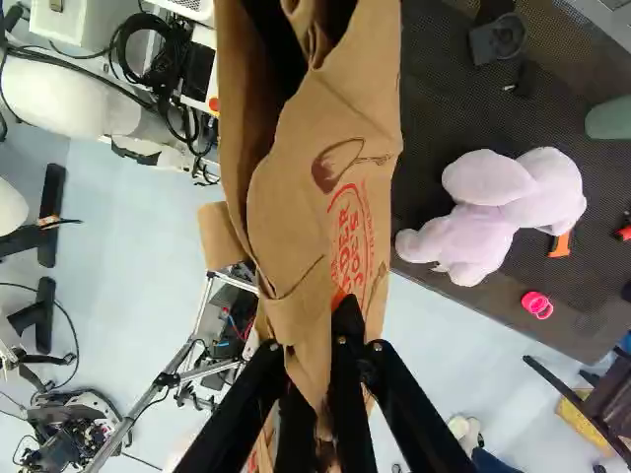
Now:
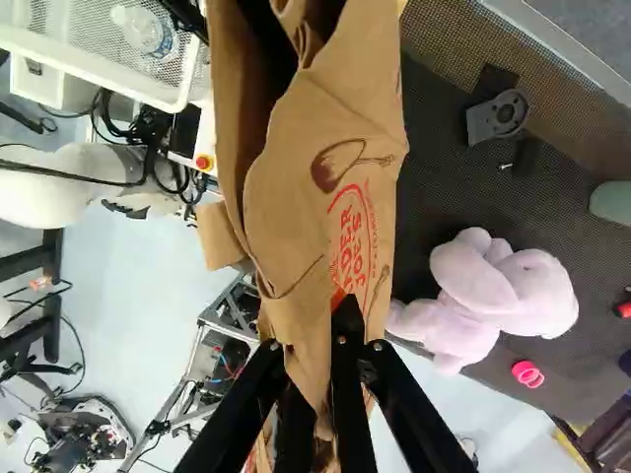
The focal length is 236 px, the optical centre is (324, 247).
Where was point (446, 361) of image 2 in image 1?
[463, 268]
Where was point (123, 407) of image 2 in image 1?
[118, 399]
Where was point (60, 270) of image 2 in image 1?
[55, 252]
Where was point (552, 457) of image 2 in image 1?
[556, 435]
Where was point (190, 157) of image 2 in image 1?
[203, 99]
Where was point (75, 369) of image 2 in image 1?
[68, 359]
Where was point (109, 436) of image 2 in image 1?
[104, 430]
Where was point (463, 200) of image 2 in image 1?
[471, 122]
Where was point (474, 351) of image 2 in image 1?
[490, 254]
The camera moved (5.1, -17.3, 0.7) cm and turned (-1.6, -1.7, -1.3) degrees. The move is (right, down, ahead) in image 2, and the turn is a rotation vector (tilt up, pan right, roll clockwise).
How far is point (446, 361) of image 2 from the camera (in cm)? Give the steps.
In image 1: (463, 268)
Lens distortion: small
With the camera's turn undone = (463, 268) rotated by (1.6, 1.7, 1.3) degrees = (472, 265)
Parallax in y = 265 - 361 = -96 px
Pixels from centre = 265 - 247 = 18 px
Depth = (focal length · move down - pixels from centre · move ahead) / parallax = (236 · (-17.3) - 18 · 0.7) / (-96) = (-4082.8 - 12.6) / (-96) = -4095.4 / (-96) = 42.7 cm
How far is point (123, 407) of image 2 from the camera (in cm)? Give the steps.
In image 1: (118, 399)
Lens distortion: small
With the camera's turn undone = (118, 399) rotated by (1.6, 1.7, 1.3) degrees = (130, 382)
Parallax in y = 382 - 407 = -25 px
Pixels from centre = 382 - 247 = 135 px
Depth = (focal length · move down - pixels from centre · move ahead) / parallax = (236 · (-17.3) - 135 · 0.7) / (-25) = (-4082.8 - 94.5) / (-25) = -4177.3 / (-25) = 167.1 cm
